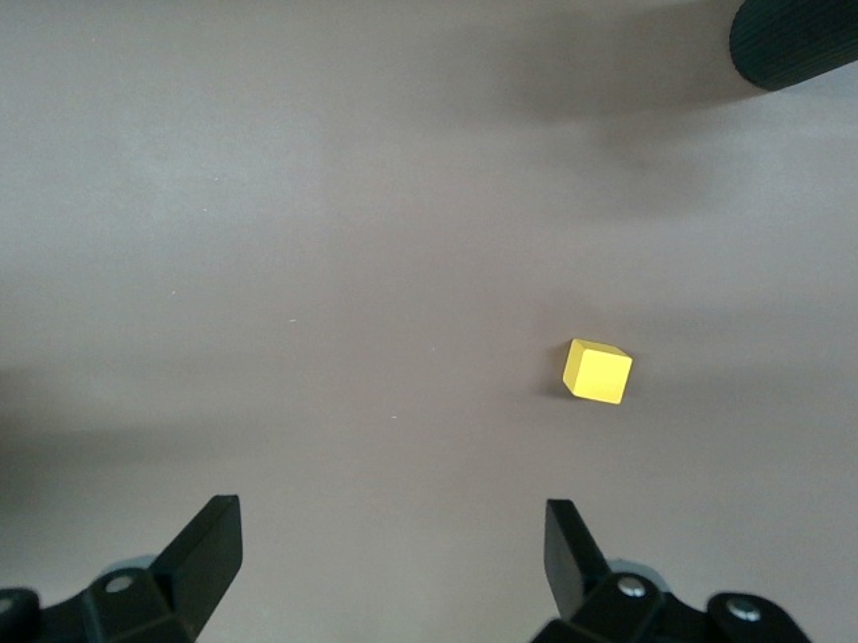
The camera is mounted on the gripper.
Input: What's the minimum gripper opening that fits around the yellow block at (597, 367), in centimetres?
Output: 5.9 cm
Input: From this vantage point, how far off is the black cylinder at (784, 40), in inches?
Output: 16.4 in
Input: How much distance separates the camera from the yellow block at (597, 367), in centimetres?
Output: 51.1 cm
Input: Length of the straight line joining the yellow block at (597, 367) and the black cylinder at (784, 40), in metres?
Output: 0.314 m
